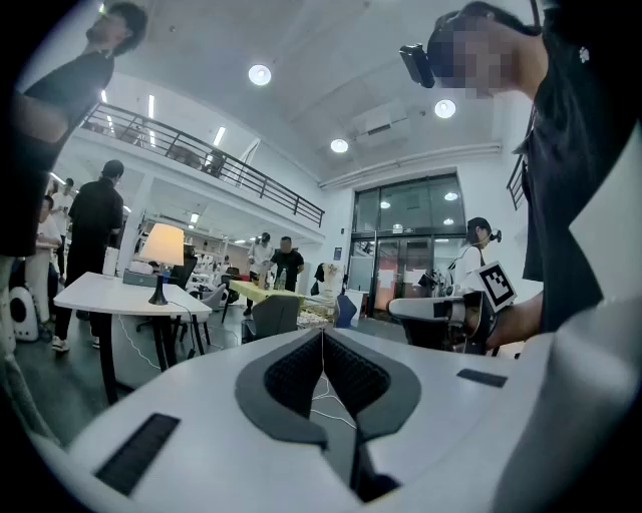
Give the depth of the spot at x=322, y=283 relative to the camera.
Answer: 501.4 cm.
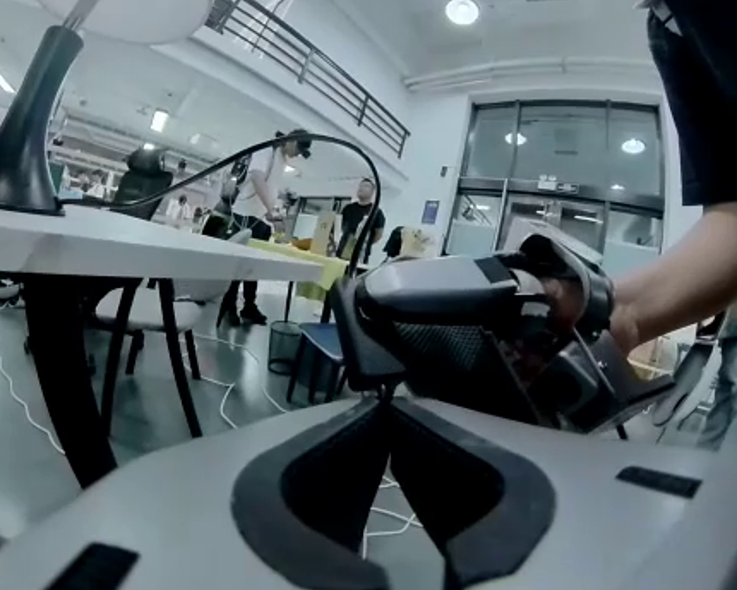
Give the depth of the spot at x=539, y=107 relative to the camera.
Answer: 342.9 cm.
